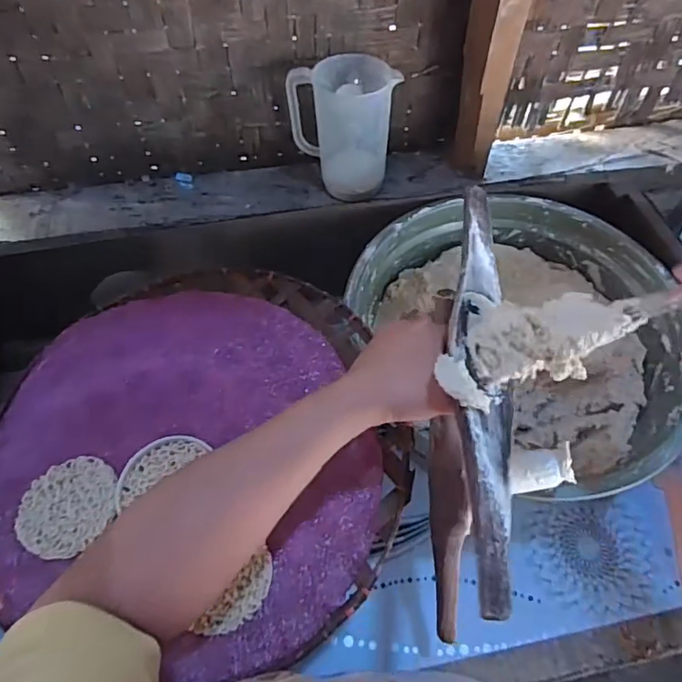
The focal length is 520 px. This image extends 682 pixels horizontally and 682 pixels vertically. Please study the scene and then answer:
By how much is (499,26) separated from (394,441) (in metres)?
0.52

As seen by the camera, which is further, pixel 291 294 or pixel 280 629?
pixel 291 294

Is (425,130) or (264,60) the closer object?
(264,60)

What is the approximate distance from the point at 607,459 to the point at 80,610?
21.12 inches

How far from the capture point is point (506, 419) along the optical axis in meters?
0.33

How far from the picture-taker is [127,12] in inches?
24.54

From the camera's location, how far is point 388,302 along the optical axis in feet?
2.38

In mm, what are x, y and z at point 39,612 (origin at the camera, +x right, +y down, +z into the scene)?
(-156, 140, 289)

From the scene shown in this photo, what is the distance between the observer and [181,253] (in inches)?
27.94

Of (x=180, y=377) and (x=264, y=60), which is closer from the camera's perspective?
(x=180, y=377)

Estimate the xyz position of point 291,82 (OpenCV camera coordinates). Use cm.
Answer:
(-6.8, -35.7, 70.0)

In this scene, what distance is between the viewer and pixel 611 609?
23.68 inches

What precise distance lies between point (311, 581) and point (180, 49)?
655 mm

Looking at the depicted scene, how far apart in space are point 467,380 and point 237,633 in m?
0.27

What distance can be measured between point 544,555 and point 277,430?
1.496 ft

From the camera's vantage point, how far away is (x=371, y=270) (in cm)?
67.8

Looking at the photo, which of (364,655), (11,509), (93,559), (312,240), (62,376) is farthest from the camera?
(312,240)

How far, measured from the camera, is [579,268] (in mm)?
735

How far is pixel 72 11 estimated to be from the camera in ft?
2.01

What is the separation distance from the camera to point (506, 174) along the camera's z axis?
0.85m

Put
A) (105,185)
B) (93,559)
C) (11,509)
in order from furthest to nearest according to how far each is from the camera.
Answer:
(105,185) > (11,509) > (93,559)

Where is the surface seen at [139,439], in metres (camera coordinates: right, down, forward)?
(-0.183, 0.088, 0.494)

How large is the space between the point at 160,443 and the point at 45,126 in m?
0.55
